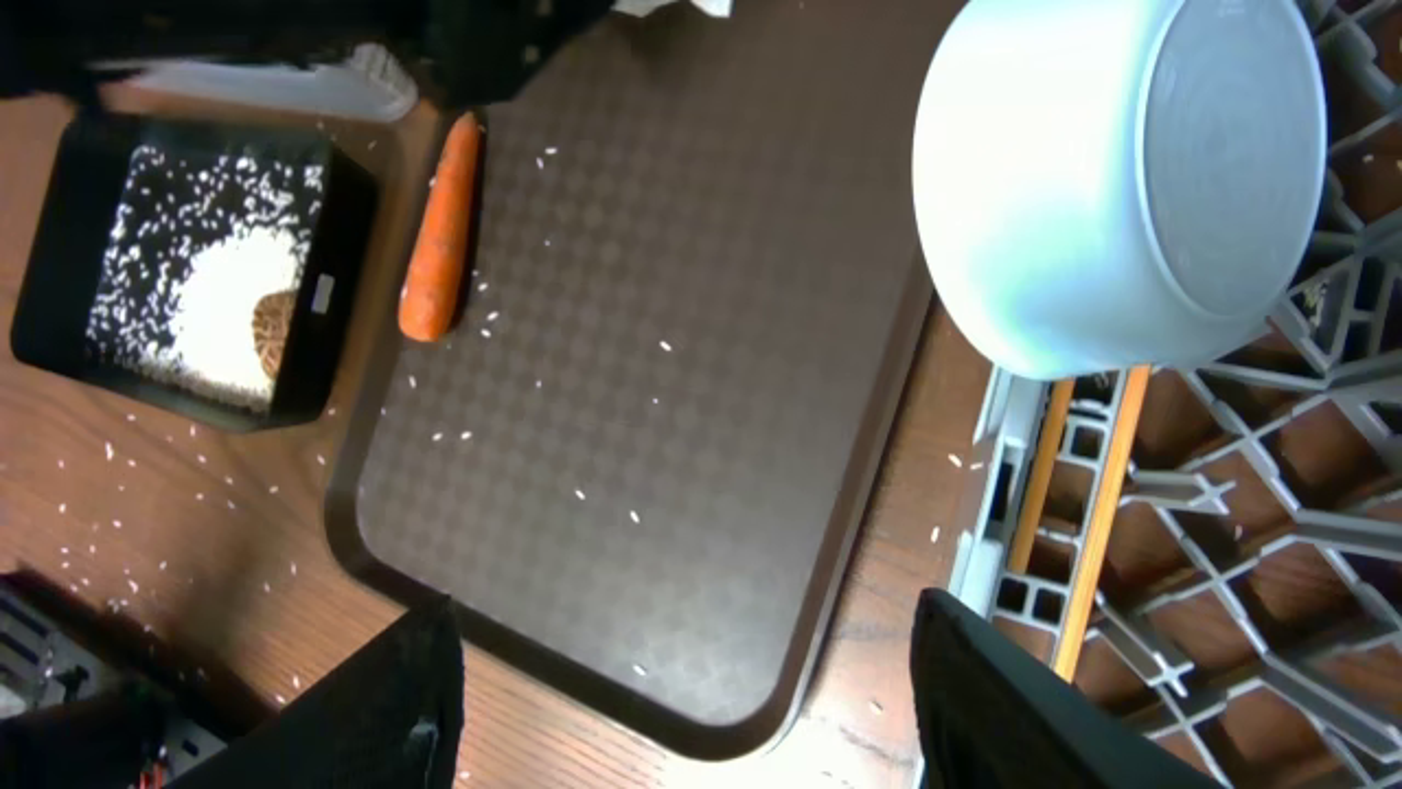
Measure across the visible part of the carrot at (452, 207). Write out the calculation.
Physical size ≈ 13.1 cm
Edge pixels: (418, 338), (475, 122)
Apparent size = √((475 - 418)² + (338 - 122)²) = 223 px
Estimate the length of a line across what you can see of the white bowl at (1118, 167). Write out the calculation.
Physical size ≈ 10.7 cm
Edge pixels: (914, 189), (1319, 189)
Apparent size = 1319 - 914 = 405 px
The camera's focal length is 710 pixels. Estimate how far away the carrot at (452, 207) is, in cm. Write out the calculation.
Depth = focal length × physical size / apparent size = 710 × 13.1 / 223 = 41.7 cm
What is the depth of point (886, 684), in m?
0.31
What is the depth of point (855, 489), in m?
0.32
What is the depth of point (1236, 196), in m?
0.17
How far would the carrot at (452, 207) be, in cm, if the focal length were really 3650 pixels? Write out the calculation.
Depth = focal length × physical size / apparent size = 3650 × 13.1 / 223 = 214.4 cm
